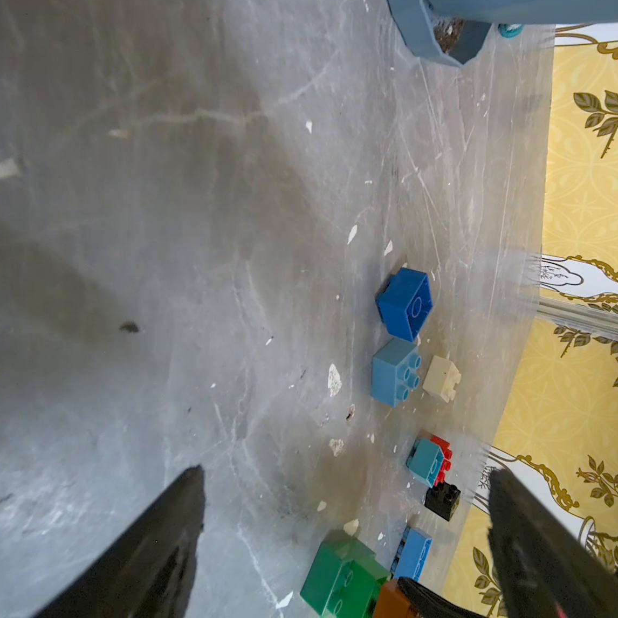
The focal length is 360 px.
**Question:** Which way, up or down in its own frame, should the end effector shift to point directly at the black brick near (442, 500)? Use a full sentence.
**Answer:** In the gripper frame, the vertical direction toward the black brick near (442, 500) is down.

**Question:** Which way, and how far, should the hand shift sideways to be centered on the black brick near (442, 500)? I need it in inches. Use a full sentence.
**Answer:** The left-right offset of the black brick near (442, 500) with respect to the end effector is 4.7 in right.

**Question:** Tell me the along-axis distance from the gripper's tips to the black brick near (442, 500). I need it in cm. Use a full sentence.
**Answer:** To be level with the black brick near (442, 500), the gripper must still advance 20.7 cm.

